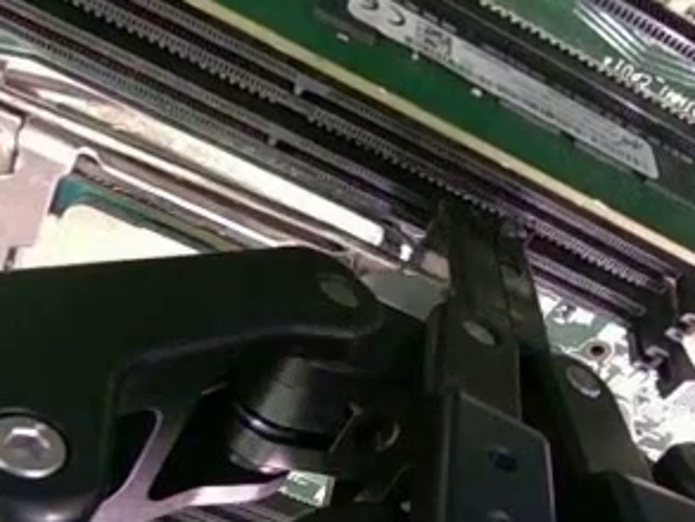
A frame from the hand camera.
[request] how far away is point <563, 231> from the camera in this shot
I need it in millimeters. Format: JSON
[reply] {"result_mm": 153}
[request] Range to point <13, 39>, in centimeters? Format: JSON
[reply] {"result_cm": 15.0}
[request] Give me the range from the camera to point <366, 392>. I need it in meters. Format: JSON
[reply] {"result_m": 0.109}
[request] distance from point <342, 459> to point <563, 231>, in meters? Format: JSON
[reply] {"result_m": 0.065}
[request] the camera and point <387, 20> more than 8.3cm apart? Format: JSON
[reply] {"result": true}
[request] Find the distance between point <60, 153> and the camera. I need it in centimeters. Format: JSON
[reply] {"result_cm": 15.5}
